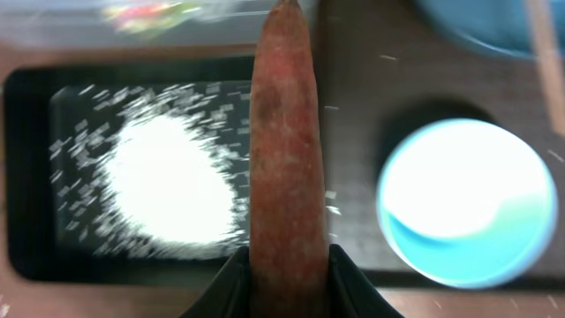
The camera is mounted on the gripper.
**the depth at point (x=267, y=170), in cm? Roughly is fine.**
8 cm

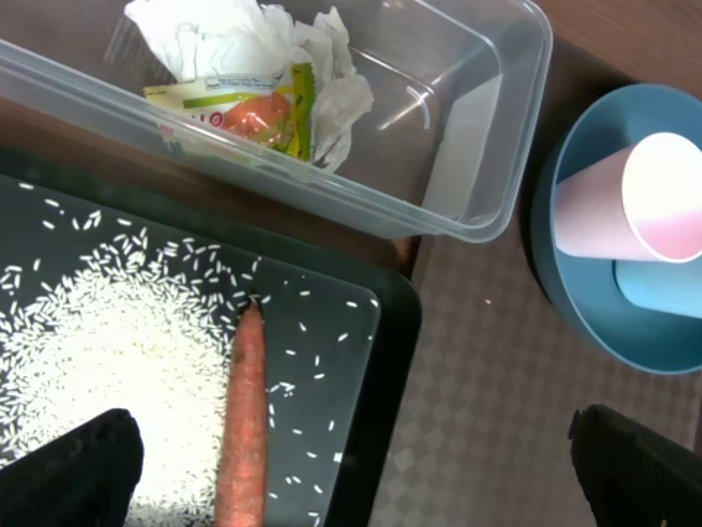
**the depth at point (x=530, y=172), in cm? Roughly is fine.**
35 cm

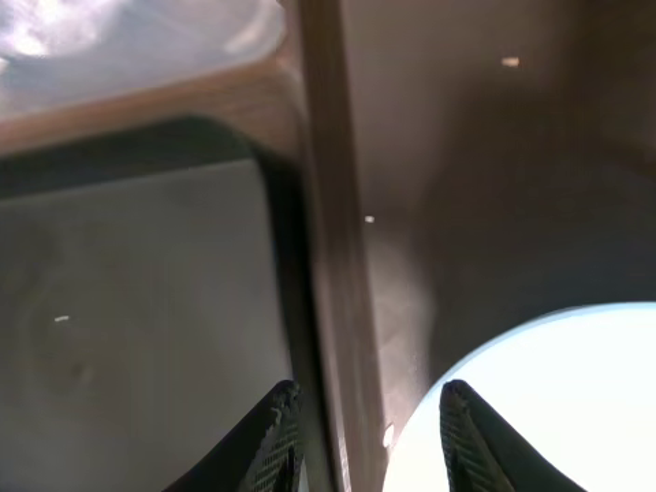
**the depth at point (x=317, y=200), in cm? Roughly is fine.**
14 cm

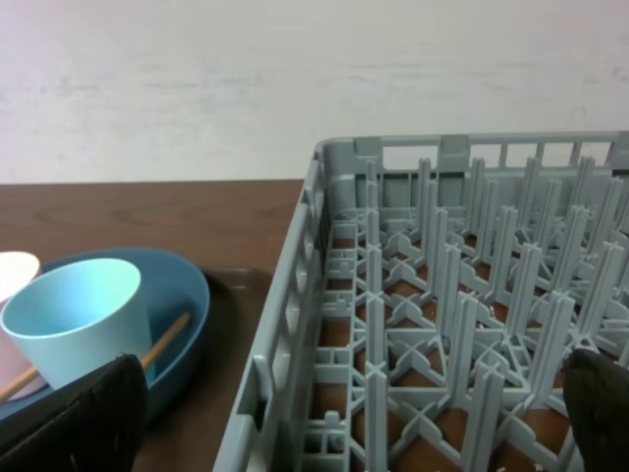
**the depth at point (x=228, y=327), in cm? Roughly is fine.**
37 cm

